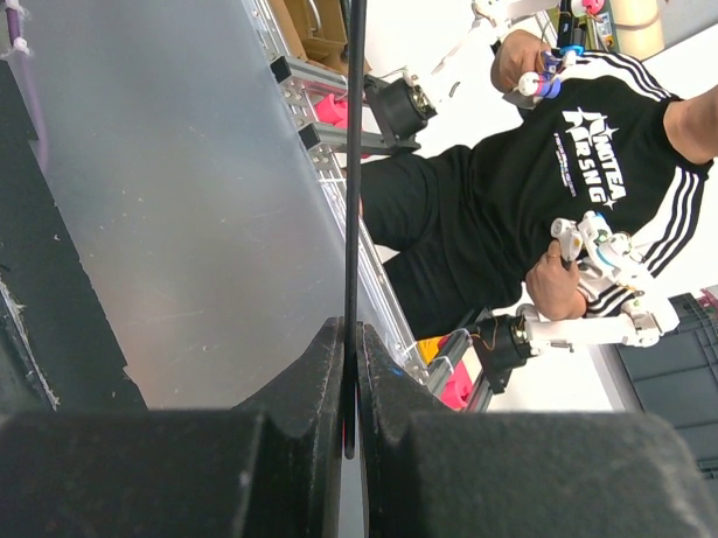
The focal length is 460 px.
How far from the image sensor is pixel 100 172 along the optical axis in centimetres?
36.9

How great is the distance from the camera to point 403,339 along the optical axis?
710 millimetres

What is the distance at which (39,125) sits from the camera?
1.110 ft

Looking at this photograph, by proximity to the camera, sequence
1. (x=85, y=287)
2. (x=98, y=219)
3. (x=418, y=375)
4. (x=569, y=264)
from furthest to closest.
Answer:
(x=569, y=264), (x=418, y=375), (x=98, y=219), (x=85, y=287)

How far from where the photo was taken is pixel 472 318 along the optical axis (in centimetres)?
102.7

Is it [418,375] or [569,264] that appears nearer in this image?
[418,375]

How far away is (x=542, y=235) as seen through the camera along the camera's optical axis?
915 mm

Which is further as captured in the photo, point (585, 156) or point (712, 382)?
point (712, 382)

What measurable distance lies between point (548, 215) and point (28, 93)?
84.6 cm

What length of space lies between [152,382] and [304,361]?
11.24 inches

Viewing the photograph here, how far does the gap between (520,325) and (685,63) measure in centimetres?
151.9

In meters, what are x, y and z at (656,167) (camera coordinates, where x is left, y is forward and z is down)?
(-0.567, 0.870, -0.193)

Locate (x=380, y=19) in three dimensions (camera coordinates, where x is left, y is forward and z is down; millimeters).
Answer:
(-87, 1902, -1037)

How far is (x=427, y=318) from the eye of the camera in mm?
1042

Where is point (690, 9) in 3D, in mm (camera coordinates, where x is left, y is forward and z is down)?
(-1280, 1774, -1000)

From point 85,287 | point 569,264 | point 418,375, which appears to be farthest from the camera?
point 569,264

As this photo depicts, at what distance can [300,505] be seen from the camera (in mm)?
49

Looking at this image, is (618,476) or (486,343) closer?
(618,476)

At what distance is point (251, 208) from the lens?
1.696ft

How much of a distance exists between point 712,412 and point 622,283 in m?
1.47

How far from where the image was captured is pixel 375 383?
91 millimetres

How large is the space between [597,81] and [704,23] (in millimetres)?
1273

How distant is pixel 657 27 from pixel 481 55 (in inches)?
52.31
